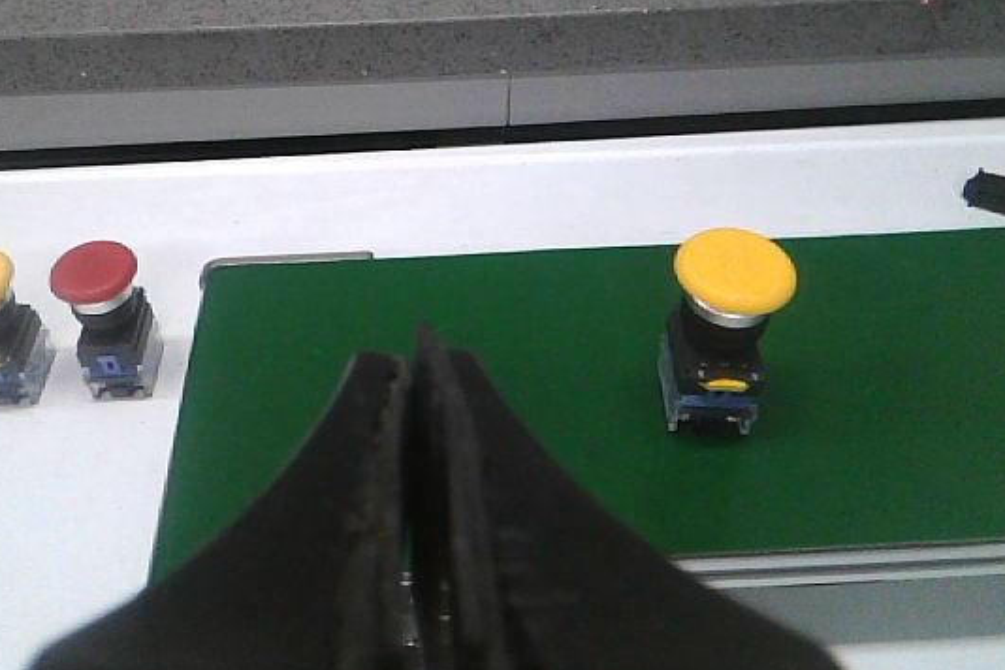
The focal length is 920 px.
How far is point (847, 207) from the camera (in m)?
0.54
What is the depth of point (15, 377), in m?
0.44
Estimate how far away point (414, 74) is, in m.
0.56
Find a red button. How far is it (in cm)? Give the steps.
Position in the image: (93, 273)
Endpoints: (51, 272), (134, 272)
Apparent size = 134 − 51 = 83 px
Actual size ≈ 3.7 cm
Distance from the camera = focal length × actual size ÷ apparent size = 920 × 3.7 ÷ 83 = 41.0 cm
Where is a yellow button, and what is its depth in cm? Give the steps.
Position in the image: (736, 270)
Endpoints: (676, 271), (795, 271)
Apparent size = 795 − 676 = 119 px
Actual size ≈ 4.0 cm
Distance from the camera = focal length × actual size ÷ apparent size = 920 × 4.0 ÷ 119 = 30.9 cm
